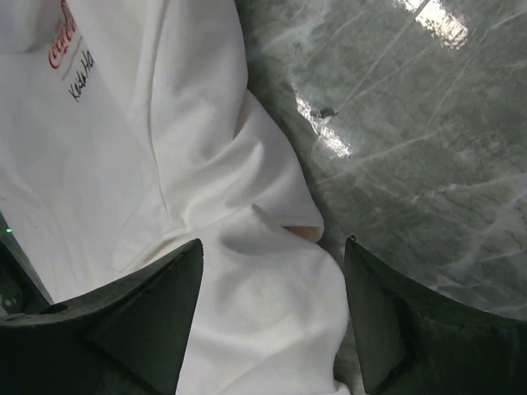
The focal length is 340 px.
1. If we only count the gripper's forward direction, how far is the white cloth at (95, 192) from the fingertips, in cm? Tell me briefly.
10.8 centimeters more.
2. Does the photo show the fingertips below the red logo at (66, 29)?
Yes.
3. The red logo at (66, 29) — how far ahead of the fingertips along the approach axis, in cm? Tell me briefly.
The red logo at (66, 29): 16.5 centimeters.
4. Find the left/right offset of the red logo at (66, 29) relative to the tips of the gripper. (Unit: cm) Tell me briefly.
Maybe 15.0 centimeters to the left.
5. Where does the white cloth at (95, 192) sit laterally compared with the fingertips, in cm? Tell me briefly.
Roughly 15.4 centimeters to the left.
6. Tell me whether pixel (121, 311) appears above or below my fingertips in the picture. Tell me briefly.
Pixel (121, 311) appears below the fingertips in the picture.
